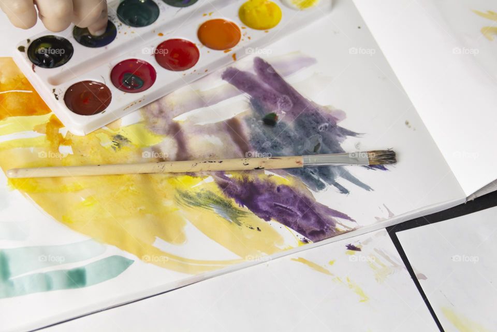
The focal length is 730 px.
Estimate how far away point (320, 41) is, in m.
0.399
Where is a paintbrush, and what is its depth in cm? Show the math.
Location: (212, 165)
Edges: (6, 175), (395, 156)
Size in the image = √((395 - 6)² + (175 - 156)²) = 389 px
Actual size ≈ 19.2 cm
Distance from the camera = focal length × actual size / size in the image = 730 × 19.2 / 389 = 36.0 cm
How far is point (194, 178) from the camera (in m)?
0.364
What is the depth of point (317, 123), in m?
0.378
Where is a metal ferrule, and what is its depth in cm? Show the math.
Location: (336, 159)
Edges: (302, 161), (368, 157)
Size in the image = √((368 - 302)² + (161 - 157)²) = 66 px
Actual size ≈ 3.3 cm
Distance from the camera = focal length × actual size / size in the image = 730 × 3.3 / 66 = 36.5 cm
